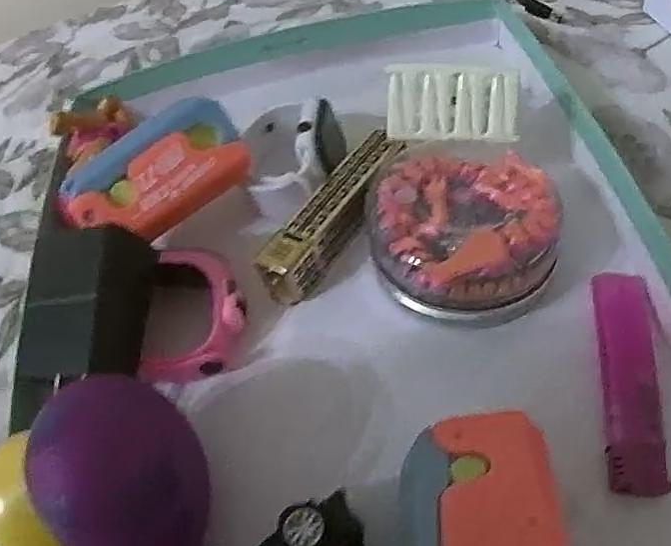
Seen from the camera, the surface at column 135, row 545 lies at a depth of 14.4 centimeters.
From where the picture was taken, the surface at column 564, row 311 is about 21.1 centimeters away.
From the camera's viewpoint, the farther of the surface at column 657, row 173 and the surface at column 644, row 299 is the surface at column 657, row 173.
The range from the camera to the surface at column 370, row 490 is 18.2 centimeters.
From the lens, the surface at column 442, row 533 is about 13.8 centimeters away.
